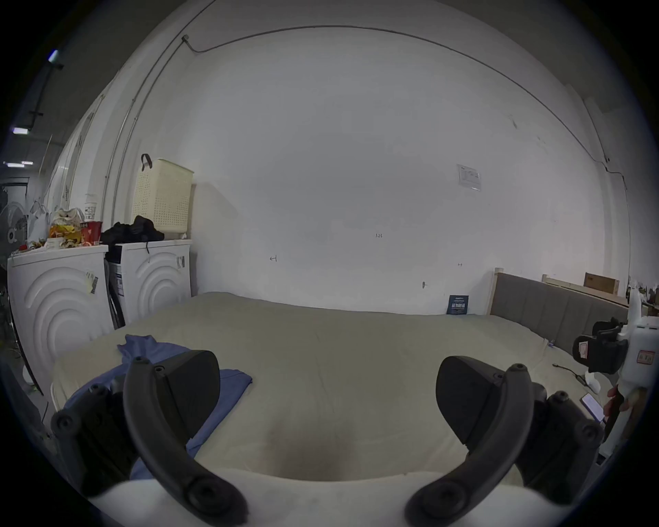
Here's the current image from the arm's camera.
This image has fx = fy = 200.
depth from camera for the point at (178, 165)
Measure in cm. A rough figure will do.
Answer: Roughly 90 centimeters from the viewpoint.
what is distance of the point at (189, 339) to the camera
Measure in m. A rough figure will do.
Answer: The camera is 0.56 meters from the point at (189, 339).
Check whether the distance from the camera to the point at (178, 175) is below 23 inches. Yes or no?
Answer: No.
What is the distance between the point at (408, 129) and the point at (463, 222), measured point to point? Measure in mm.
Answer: approx 743 millimeters
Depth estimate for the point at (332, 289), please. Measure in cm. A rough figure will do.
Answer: Somewhere near 119 centimeters.
